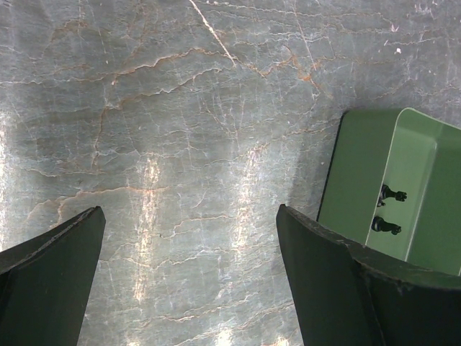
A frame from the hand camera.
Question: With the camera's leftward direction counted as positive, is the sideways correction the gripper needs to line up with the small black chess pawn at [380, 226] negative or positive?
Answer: negative

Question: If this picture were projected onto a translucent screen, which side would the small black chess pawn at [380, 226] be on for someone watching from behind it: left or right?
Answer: left

